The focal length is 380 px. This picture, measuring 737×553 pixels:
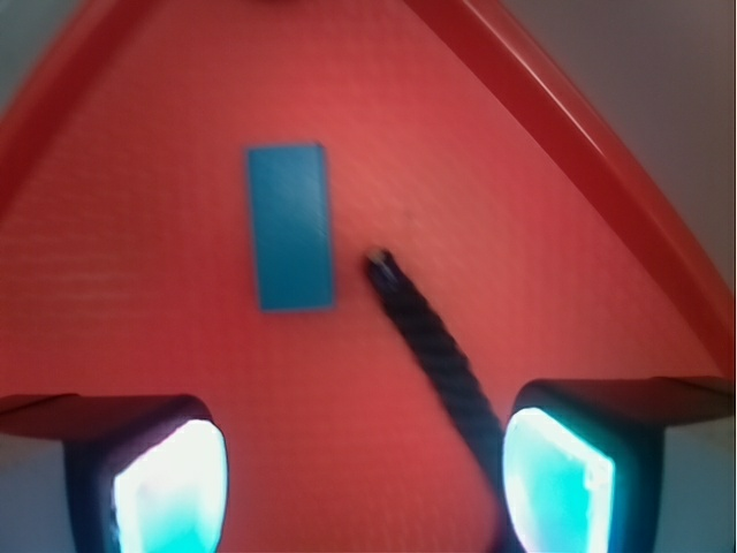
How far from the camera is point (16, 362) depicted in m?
0.177

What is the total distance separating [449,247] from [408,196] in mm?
32

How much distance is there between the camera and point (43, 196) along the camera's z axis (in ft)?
0.558

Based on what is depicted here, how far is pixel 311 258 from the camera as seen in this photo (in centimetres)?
17.6

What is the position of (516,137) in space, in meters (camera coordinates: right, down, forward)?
(0.081, -0.071, 0.182)

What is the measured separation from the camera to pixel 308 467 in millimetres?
192

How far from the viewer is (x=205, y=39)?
16.6 cm

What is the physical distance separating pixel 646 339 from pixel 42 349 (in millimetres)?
316

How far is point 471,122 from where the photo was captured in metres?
0.180

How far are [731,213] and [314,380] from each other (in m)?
0.254

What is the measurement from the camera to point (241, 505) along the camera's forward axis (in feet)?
0.628

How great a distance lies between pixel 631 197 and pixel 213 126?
0.204 metres

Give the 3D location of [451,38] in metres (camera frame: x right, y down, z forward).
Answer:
(0.048, -0.115, 0.173)

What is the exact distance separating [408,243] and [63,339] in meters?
0.174

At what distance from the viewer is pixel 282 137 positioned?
0.573ft

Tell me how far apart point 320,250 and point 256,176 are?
0.044m

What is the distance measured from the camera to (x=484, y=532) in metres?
0.202

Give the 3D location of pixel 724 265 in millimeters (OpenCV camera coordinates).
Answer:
(218, -10, 198)
